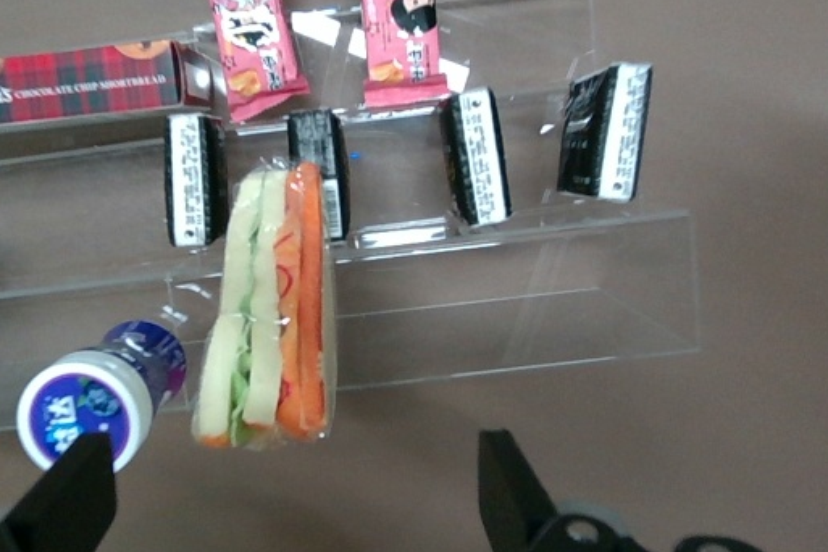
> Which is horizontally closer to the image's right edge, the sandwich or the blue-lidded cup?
the sandwich
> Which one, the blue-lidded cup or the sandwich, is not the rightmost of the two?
the blue-lidded cup
